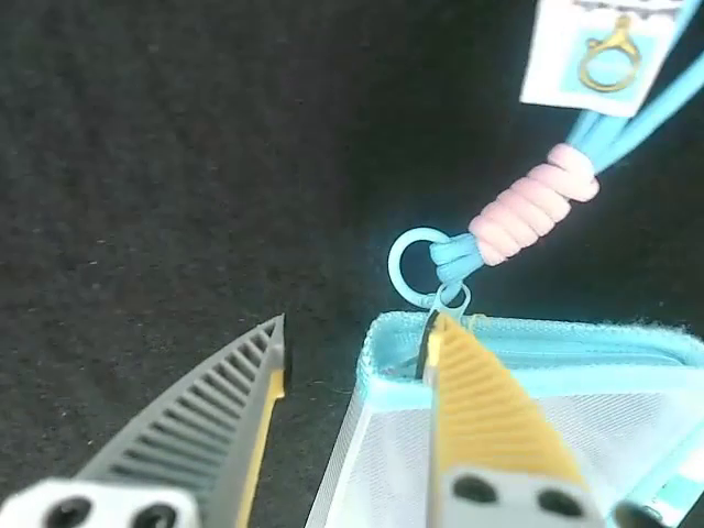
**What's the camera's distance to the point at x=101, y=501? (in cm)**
Approximately 7.1 cm.

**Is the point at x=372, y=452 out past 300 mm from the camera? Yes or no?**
no

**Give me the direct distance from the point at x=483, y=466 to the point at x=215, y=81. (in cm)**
They're about 10.5 cm apart.

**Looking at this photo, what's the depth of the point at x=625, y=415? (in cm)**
Roughly 15.8 cm.

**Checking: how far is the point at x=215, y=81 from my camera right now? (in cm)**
Close to 12.5 cm.

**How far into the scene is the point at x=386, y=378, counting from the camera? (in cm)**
Close to 13.4 cm.

